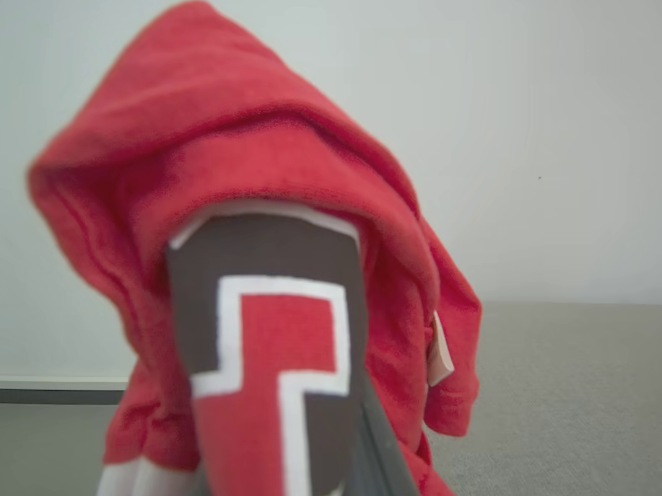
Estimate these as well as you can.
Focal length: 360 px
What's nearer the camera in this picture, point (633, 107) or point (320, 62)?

point (320, 62)

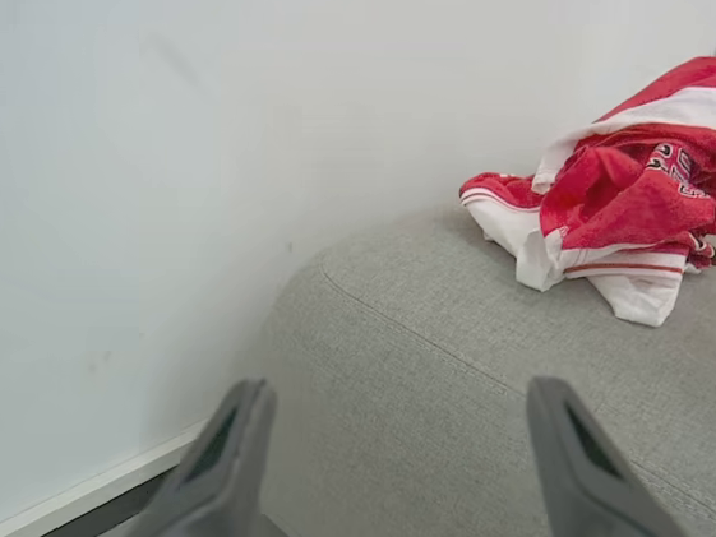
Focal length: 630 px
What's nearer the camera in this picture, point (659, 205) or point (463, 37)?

point (659, 205)

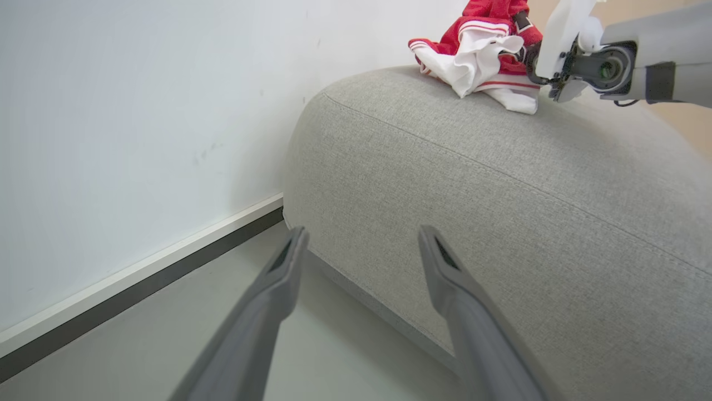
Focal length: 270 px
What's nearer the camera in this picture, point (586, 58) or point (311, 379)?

point (586, 58)

